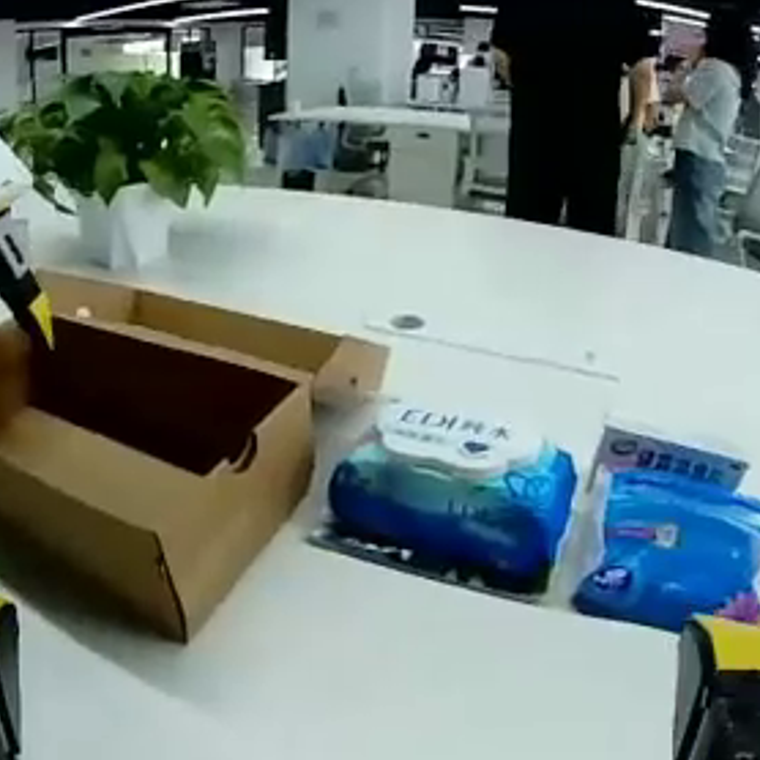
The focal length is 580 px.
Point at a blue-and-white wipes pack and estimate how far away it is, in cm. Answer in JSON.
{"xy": [457, 487], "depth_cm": 32.8}
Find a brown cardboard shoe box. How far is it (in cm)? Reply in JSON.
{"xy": [140, 455], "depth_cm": 43.0}
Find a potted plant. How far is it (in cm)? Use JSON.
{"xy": [129, 140], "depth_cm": 71.4}
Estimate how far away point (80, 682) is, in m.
0.251
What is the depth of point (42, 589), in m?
0.304
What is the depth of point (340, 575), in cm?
33.6
